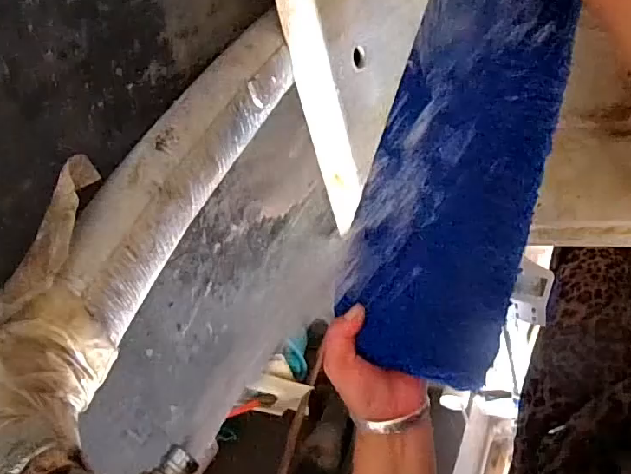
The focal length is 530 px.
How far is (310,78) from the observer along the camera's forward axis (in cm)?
50.7

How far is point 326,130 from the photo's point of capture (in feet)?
1.776

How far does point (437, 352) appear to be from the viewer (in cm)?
38.4

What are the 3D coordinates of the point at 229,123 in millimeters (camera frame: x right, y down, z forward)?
(-74, -92, 435)

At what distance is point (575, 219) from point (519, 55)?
9.71 inches

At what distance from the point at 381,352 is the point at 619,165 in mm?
406

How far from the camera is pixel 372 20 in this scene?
1.803 feet

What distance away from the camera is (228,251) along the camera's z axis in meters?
0.540

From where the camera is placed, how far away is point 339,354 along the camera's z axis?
0.398 m

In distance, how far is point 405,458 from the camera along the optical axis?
0.393 m

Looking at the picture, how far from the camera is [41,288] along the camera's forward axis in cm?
30.0

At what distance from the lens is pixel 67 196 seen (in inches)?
12.68

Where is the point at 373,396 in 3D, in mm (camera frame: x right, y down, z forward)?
(40, 121, 392)

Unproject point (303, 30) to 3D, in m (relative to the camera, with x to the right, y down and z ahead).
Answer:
(-0.018, -0.192, 0.479)
